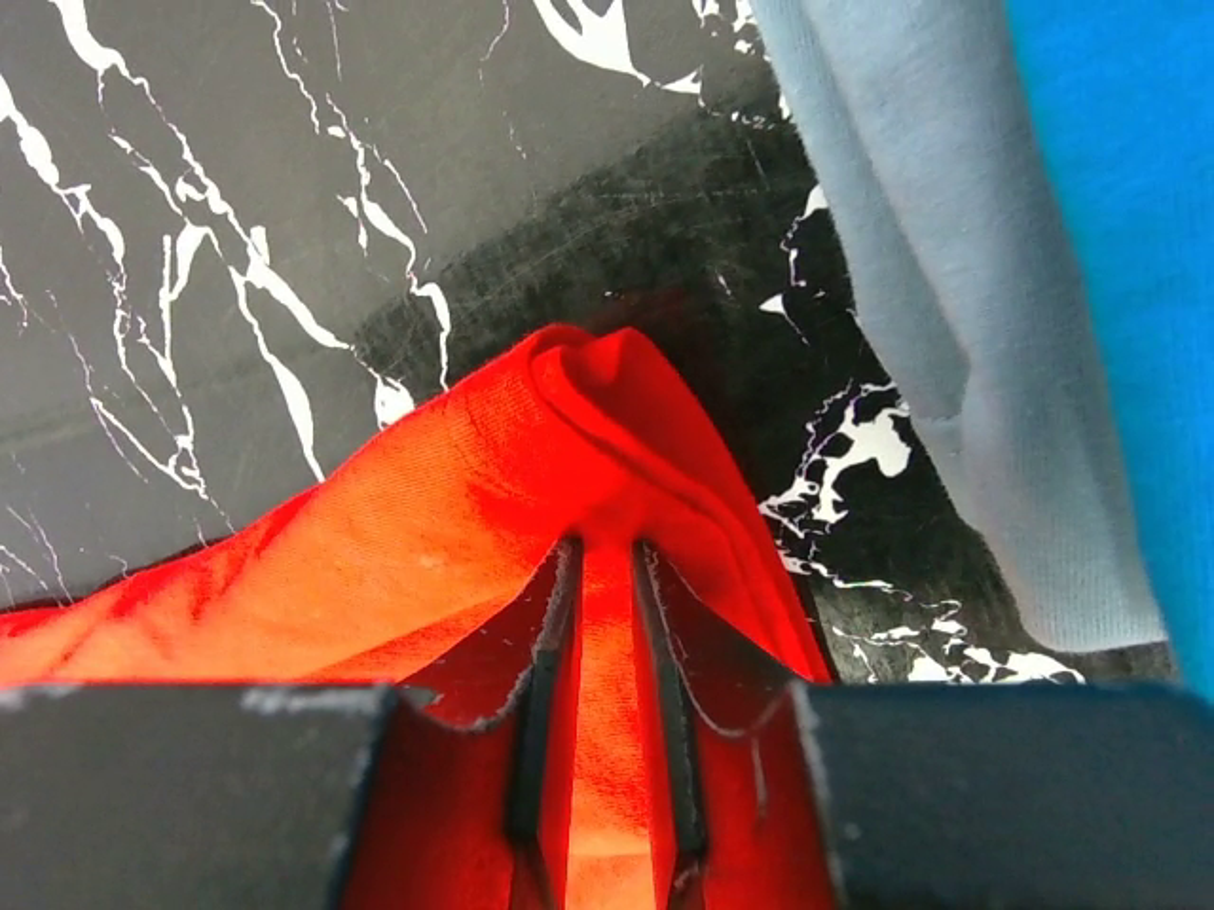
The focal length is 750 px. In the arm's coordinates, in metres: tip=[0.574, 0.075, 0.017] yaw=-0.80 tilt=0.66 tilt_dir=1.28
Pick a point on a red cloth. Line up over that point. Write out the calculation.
Red cloth: pixel (579, 436)
Where the gripper would land: (605, 559)
Gap right in the picture ≈ 0.000 m
Gap up in the picture ≈ 0.029 m
Picture right, in the arm's axes = (cos(yaw), sin(yaw)) = (cos(-0.80), sin(-0.80)) = (0.697, -0.717)
Picture up, in the arm's axes = (-sin(yaw), cos(yaw)) = (0.717, 0.697)
Move = gap right * picture right + gap up * picture up = 0.000 * (0.697, -0.717) + 0.029 * (0.717, 0.697) = (0.021, 0.020) m
Target = tip + move = (0.574, 0.075) + (0.021, 0.020) = (0.595, 0.095) m
Distance to move = sqrt(0.021^2 + 0.020^2) = 0.029 m
Lined up before the move (within 0.02 m)? 0.029 >= 0.02, so no
